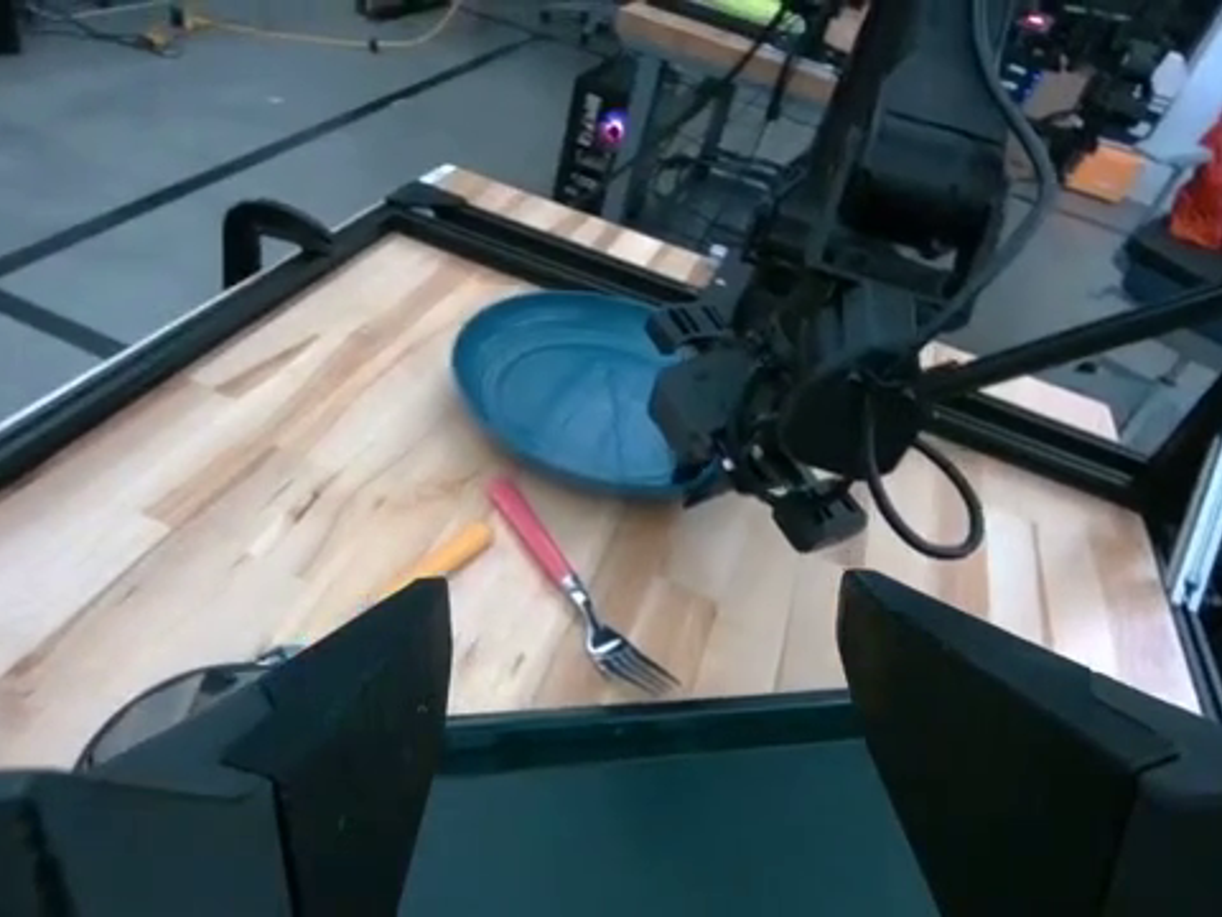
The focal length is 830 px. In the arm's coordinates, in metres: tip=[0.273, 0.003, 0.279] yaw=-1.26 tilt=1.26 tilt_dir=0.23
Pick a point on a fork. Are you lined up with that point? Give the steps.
Fork: at (574, 587)
Spot straight below the gripper: below the image
Gap right in the image: about 0.061 m
Gap up in the image: about 0.272 m
Image right, in the arm's axes = (cos(yaw), sin(yaw)) = (cos(-1.26), sin(-1.26)) = (0.306, -0.952)
Image up, in the arm's axes = (-sin(yaw), cos(yaw)) = (0.952, 0.306)
Move = gap right * image right + gap up * image up = 0.061 * (0.306, -0.952) + 0.272 * (0.952, 0.306) = (0.278, 0.025) m
New position = tip + move = (0.273, 0.003) + (0.278, 0.025) = (0.551, 0.028) m
Distance to move = sqrt(0.278^2 + 0.025^2) = 0.279 m
Lined up (within 0.02 m)? 0.279 >= 0.02, so no
